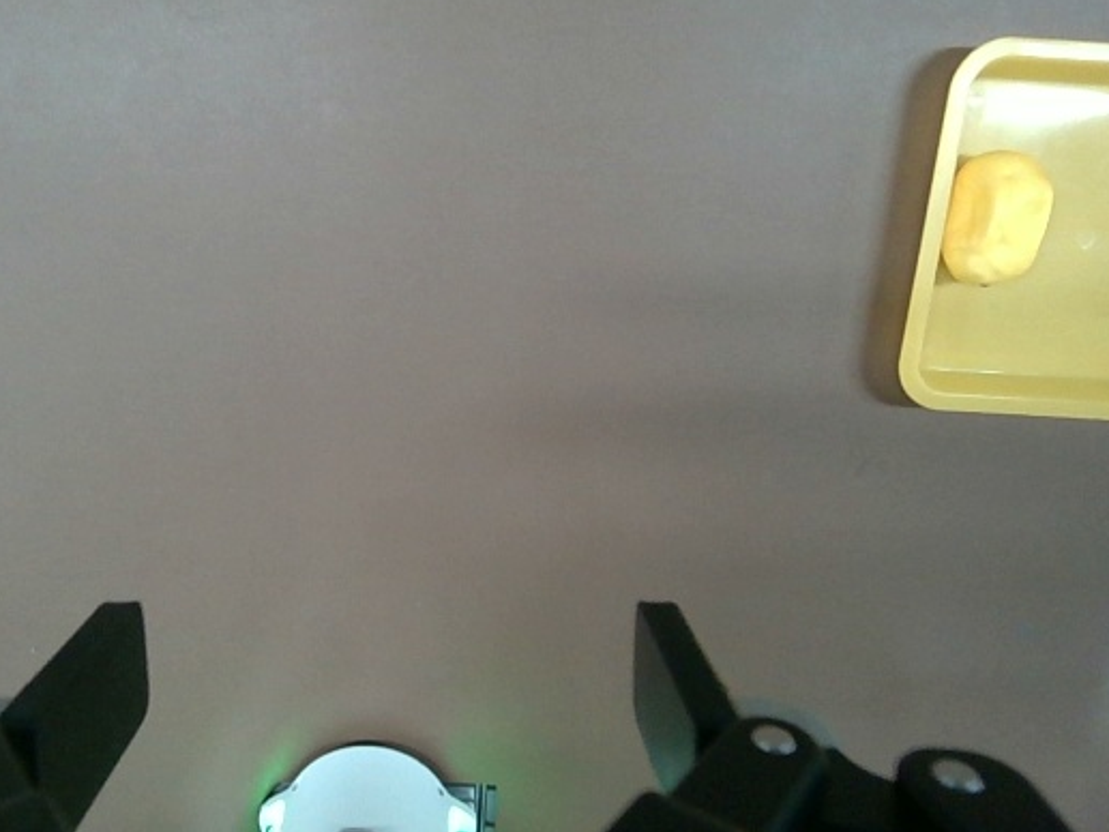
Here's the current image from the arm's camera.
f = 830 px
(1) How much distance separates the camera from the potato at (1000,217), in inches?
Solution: 22.4 inches
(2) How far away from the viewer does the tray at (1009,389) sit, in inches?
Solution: 24.5 inches
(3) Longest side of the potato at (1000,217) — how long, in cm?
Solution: 9.5 centimeters
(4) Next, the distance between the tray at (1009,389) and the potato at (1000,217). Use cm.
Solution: 14.0 centimeters
